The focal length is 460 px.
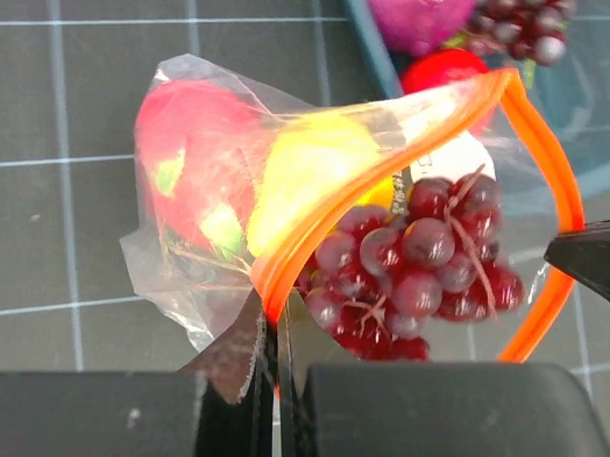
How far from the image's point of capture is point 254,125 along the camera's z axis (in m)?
0.27

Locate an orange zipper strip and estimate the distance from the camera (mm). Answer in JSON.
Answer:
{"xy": [288, 247], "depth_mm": 123}

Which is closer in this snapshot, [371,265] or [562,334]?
[371,265]

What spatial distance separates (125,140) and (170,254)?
0.369ft

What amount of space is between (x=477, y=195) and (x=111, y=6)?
0.32m

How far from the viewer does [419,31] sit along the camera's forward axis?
12.64 inches

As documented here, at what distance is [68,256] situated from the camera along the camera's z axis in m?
0.33

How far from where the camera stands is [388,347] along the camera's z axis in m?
0.20

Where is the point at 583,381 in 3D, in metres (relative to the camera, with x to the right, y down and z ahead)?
(0.248, 0.137, 0.409)

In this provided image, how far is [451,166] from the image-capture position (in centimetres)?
19.1

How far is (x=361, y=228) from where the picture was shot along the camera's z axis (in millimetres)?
197

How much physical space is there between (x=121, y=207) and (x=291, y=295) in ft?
0.80

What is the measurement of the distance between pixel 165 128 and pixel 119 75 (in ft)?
0.37

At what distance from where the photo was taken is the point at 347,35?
0.39m

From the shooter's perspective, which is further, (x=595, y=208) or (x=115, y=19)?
(x=595, y=208)

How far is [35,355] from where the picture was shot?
31.8 centimetres

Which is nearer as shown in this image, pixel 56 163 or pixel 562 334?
pixel 56 163

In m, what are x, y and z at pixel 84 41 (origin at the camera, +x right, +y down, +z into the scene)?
(-0.170, -0.145, 0.346)
